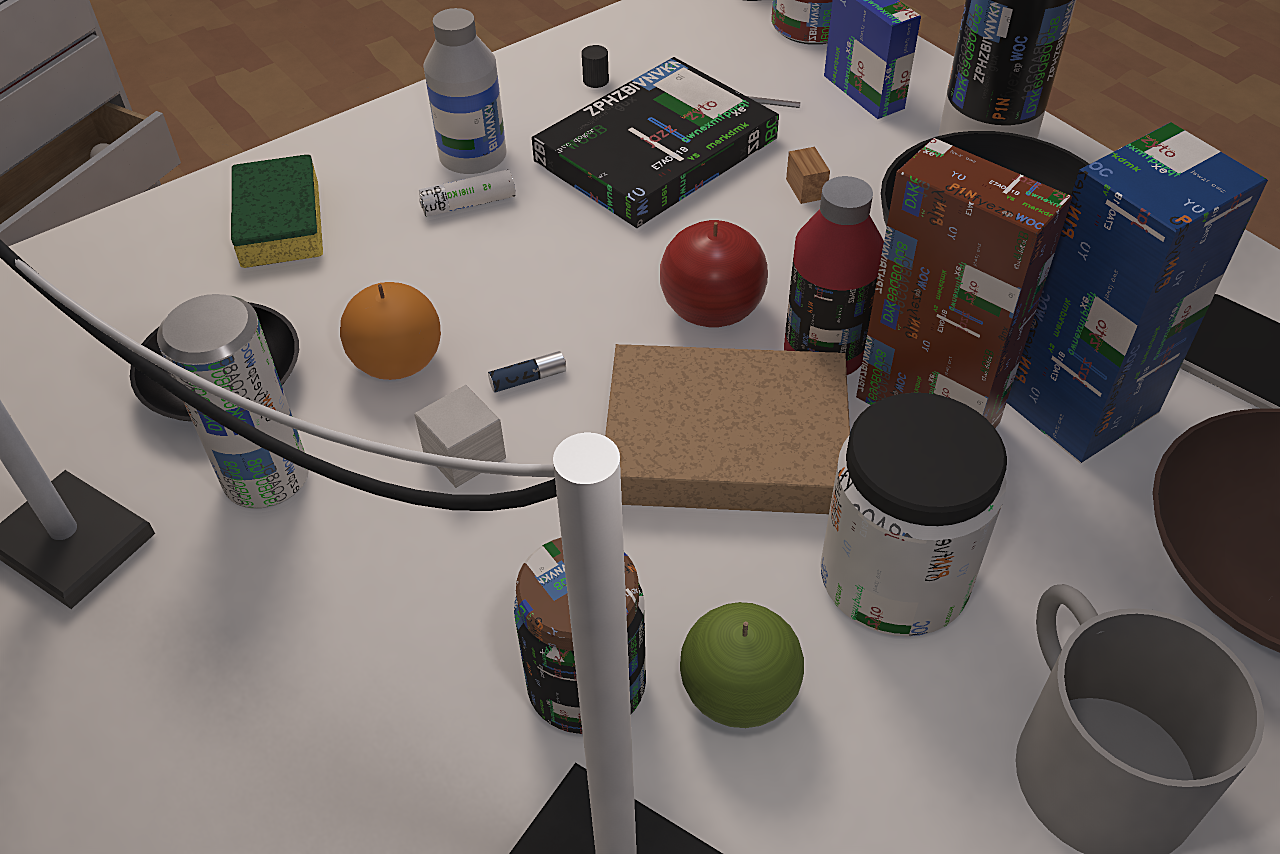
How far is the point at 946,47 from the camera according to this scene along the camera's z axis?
7.695 feet

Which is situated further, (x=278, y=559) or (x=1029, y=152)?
(x=1029, y=152)

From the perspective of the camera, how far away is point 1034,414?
29.95 inches

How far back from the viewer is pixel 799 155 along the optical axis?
91.2cm

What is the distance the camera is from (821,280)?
73.5cm

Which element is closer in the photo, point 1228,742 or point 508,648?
point 1228,742

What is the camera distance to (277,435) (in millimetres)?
696

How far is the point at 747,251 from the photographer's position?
2.585 ft

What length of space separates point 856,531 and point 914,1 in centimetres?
210.8

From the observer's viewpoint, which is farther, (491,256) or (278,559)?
(491,256)

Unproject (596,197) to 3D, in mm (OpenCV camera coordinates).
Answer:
(-33, -174, 916)

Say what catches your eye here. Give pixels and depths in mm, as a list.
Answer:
- bottle [464, 95]: 892 mm

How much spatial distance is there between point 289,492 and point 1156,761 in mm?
506

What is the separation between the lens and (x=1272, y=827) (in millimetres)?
594

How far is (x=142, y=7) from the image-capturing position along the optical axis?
248.6 cm

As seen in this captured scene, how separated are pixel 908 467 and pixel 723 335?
0.253 metres

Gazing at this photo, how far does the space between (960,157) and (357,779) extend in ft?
1.502

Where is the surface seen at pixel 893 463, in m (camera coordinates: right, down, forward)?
(0.126, 0.018, 0.599)
